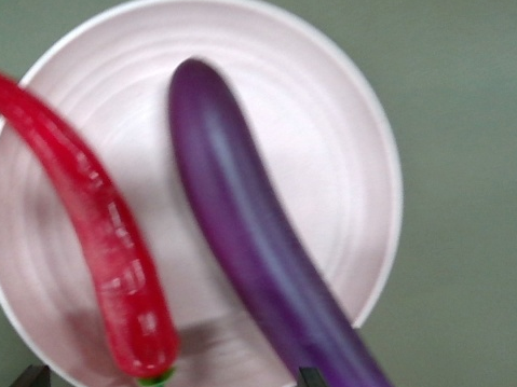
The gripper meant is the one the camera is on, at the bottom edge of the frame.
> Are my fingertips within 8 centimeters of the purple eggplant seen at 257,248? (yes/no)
yes
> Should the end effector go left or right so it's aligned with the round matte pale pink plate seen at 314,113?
right
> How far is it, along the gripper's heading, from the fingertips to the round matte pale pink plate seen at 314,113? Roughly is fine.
roughly 6 centimeters
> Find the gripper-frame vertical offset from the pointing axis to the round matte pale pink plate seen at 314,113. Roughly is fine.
up 11 centimeters
